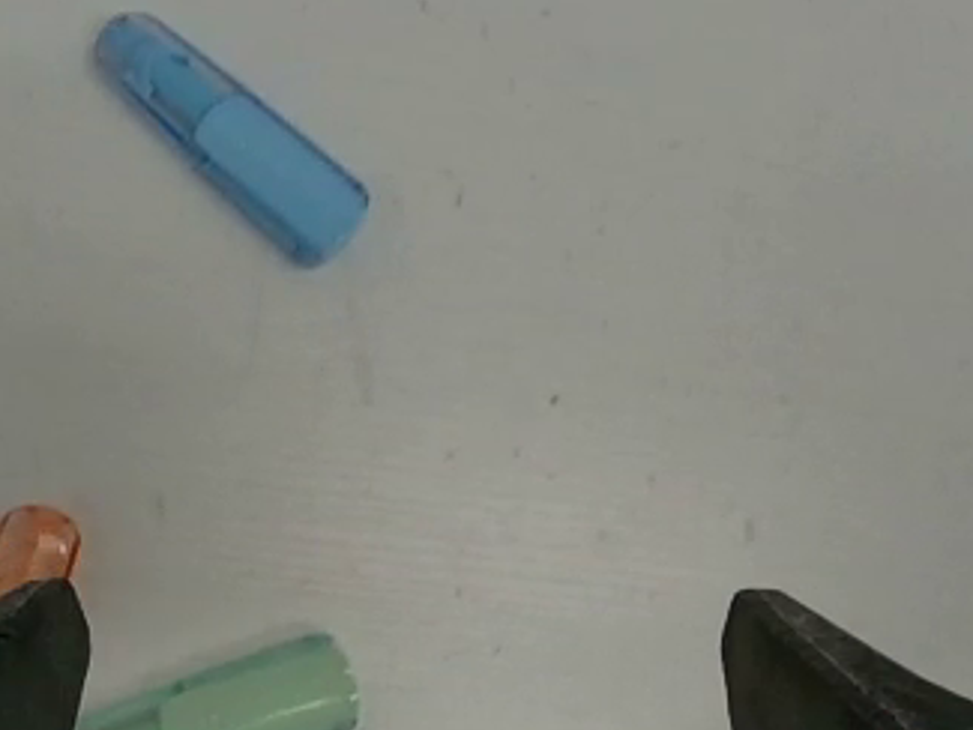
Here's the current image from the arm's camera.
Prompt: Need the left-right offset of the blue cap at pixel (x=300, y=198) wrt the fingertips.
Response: Left by 3.3 cm

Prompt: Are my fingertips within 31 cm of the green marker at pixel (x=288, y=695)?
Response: Yes

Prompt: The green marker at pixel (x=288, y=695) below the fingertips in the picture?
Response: Yes

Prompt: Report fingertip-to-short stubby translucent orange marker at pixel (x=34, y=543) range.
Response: Approx. 16.8 cm

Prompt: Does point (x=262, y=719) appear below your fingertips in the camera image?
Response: Yes

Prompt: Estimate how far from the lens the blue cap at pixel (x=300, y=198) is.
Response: Approx. 31.1 cm

